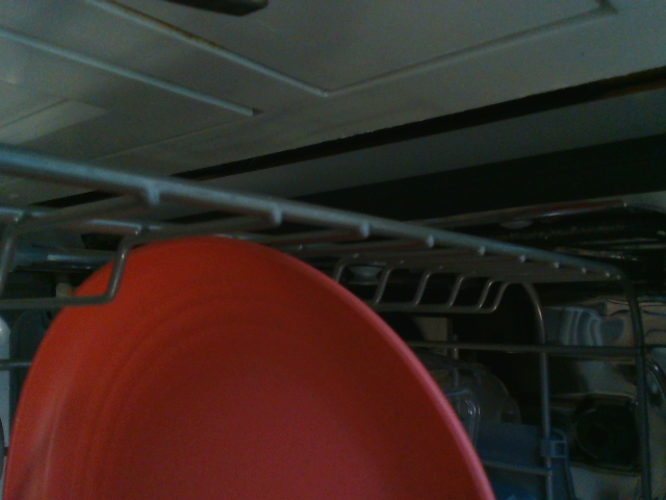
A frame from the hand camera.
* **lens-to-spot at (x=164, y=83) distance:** 283 millimeters
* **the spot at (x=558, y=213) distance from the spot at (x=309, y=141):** 142 millimeters
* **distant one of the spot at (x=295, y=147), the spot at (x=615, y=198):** The spot at (x=295, y=147)
